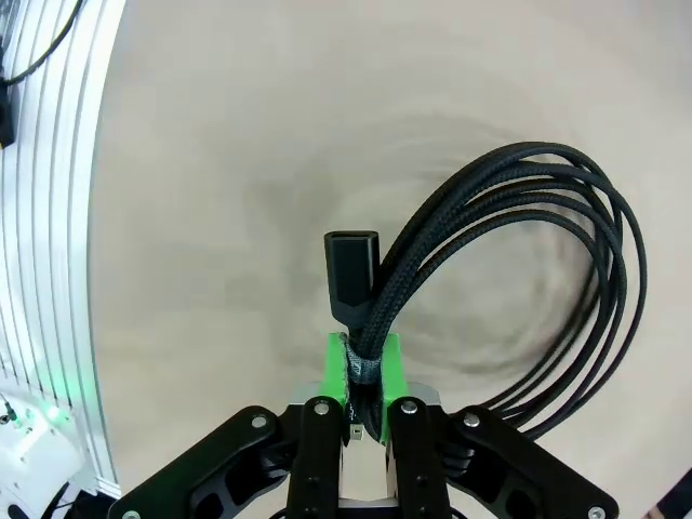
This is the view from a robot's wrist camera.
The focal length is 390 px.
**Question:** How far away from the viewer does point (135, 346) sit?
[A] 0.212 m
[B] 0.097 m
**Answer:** A

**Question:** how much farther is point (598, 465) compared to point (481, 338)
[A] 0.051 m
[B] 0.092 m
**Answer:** A

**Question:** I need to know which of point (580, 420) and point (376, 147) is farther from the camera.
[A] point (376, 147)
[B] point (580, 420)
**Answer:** B

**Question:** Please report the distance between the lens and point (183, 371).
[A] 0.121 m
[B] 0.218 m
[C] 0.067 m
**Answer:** B

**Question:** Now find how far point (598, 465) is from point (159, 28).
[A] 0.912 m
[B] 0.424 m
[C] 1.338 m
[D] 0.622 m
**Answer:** B

